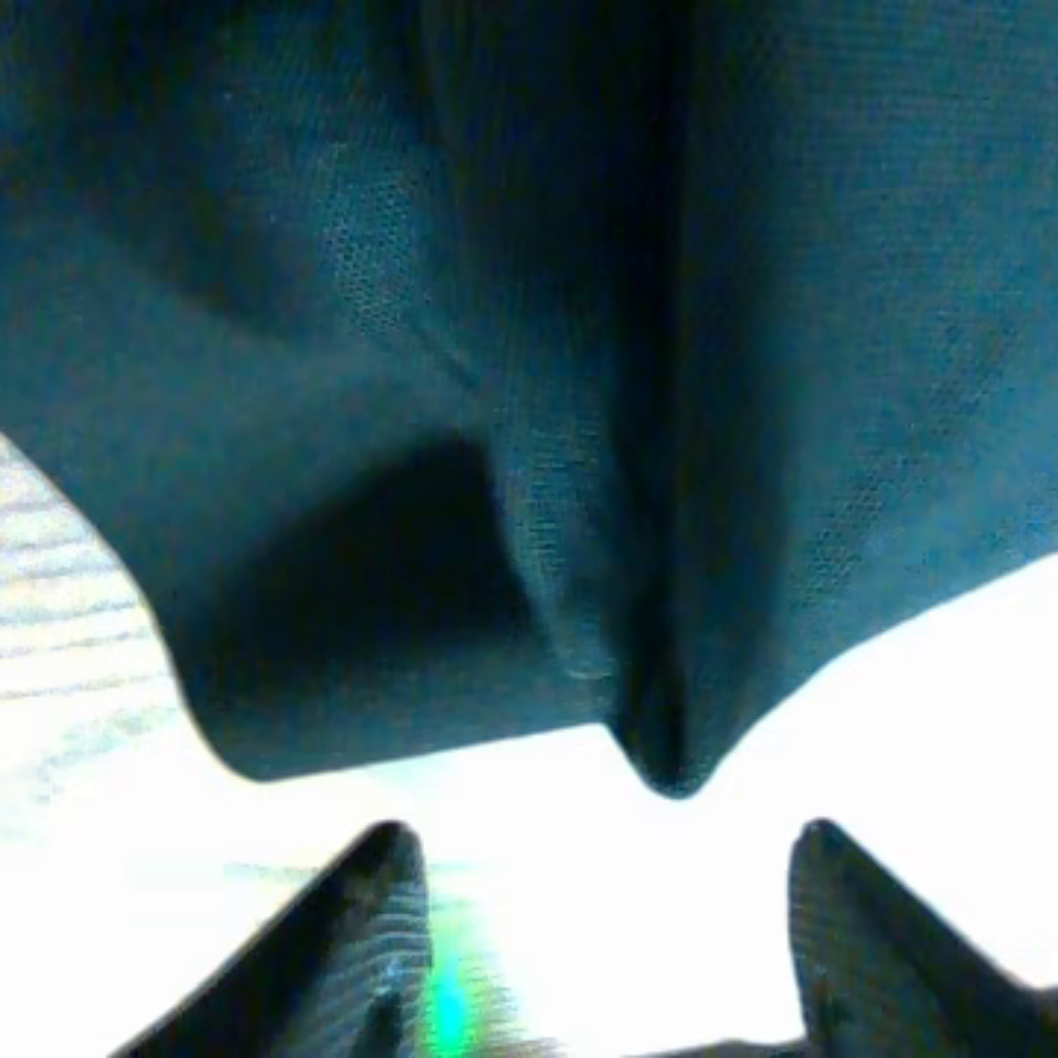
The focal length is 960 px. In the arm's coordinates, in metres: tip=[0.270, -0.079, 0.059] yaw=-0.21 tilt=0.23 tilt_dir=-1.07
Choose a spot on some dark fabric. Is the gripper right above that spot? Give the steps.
Dark fabric: at (562, 342)
Going straight down, the gripper lands at: (544, 542)
Error right in the image ≈ 0.004 m
Error up in the image ≈ 0.030 m
Image right, in the arm's axes = (cos(yaw), sin(yaw)) = (cos(-0.21), sin(-0.21)) = (0.978, -0.208)
Image up, in the arm's axes = (-sin(yaw), cos(yaw)) = (0.208, 0.978)
Move = error right × image right + error up × image up = 0.004 × (0.978, -0.208) + 0.030 × (0.208, 0.978) = (0.010, 0.029) m
New position = tip + move = (0.270, -0.079) + (0.010, 0.029) = (0.280, -0.050) m
Distance to move = √(0.010² + 0.029²) = 0.031 m
Lined up (within 0.02 m)? 0.031 ≥ 0.02, so no
